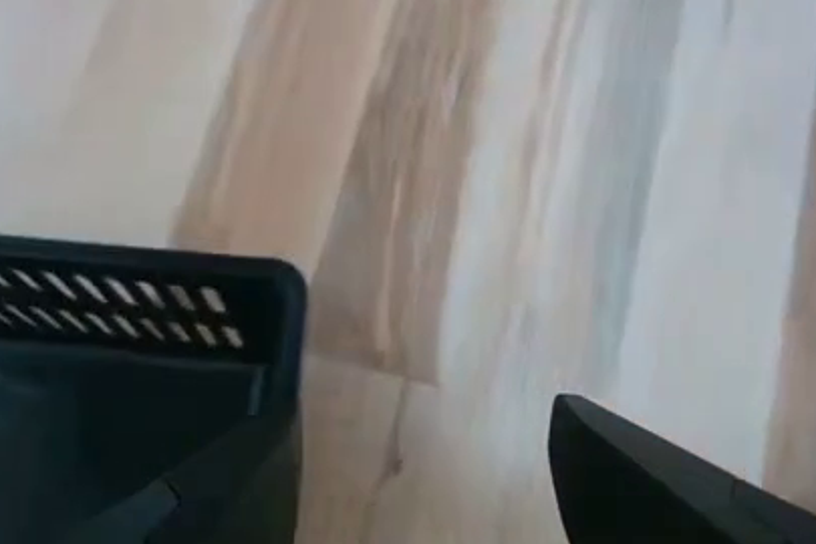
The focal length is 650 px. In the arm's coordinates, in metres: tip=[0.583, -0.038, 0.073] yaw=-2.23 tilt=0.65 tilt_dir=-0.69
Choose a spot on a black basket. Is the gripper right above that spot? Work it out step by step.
Black basket: pixel (7, 399)
Going straight down, the gripper lands at: (395, 456)
Offset right in the picture ≈ -0.107 m
Offset up in the picture ≈ 0.014 m
Picture right, in the arm's axes = (cos(yaw), sin(yaw)) = (cos(-2.23), sin(-2.23)) = (-0.612, -0.790)
Picture up, in the arm's axes = (-sin(yaw), cos(yaw)) = (0.790, -0.612)
Move = offset right × picture right + offset up × picture up = -0.107 × (-0.612, -0.790) + 0.014 × (0.790, -0.612) = (0.077, 0.076) m
Goal = tip + move = (0.583, -0.038) + (0.077, 0.076) = (0.660, 0.038) m
Distance to move = √(0.077² + 0.076²) = 0.108 m
Lined up (within 0.02 m)? 0.108 ≥ 0.02, so no
